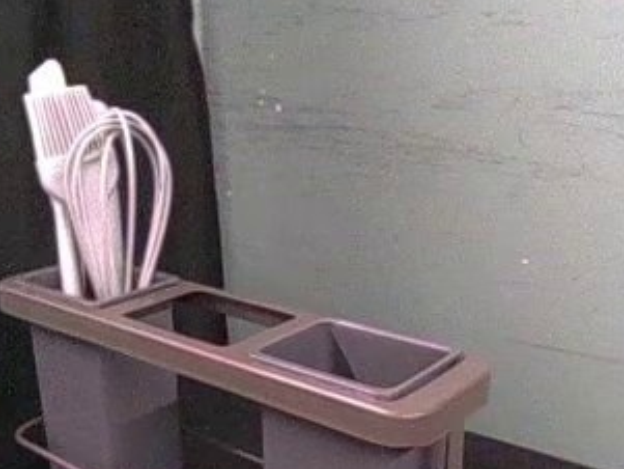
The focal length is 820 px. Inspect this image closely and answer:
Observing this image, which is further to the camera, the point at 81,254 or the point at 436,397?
the point at 81,254

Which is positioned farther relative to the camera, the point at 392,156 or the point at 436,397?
the point at 392,156

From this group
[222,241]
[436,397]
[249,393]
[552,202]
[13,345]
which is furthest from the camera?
[222,241]

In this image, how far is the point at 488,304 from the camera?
865 millimetres

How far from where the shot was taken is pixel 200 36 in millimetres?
1027

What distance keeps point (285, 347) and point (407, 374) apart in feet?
0.156

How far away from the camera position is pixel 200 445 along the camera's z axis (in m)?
0.568

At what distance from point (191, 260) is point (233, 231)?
66 millimetres

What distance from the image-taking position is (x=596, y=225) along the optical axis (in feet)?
2.556

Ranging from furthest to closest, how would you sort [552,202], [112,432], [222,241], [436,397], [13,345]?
1. [222,241]
2. [552,202]
3. [13,345]
4. [112,432]
5. [436,397]

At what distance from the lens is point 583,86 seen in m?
0.761

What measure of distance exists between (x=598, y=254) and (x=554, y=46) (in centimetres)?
20.0

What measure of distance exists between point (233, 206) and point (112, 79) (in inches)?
8.30

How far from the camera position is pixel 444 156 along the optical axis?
33.90 inches

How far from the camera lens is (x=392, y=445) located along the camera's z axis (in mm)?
253

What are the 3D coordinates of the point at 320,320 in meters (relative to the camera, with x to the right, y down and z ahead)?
(0.003, 0.035, 0.327)

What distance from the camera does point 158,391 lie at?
1.264ft

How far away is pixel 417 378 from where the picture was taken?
27.1 centimetres

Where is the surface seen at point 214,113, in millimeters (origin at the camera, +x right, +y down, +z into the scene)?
(-122, -150, 1044)

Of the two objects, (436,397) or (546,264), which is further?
(546,264)

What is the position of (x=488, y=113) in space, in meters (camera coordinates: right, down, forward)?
(0.176, -0.120, 0.822)

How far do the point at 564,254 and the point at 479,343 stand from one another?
142 millimetres

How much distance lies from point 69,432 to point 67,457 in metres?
0.015
